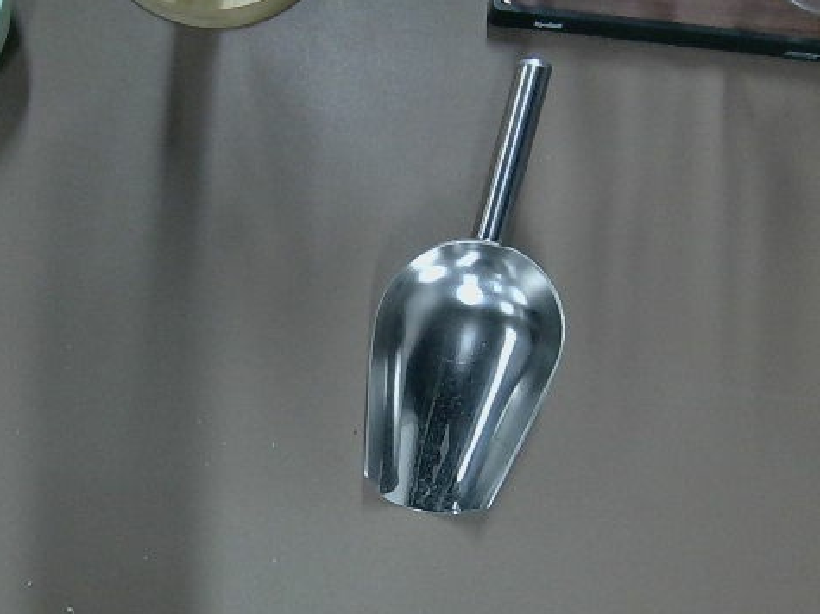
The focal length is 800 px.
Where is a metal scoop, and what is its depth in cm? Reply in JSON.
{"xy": [470, 318], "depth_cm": 42.1}
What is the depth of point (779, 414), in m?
0.46
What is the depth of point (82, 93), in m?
0.45
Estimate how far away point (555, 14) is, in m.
0.45
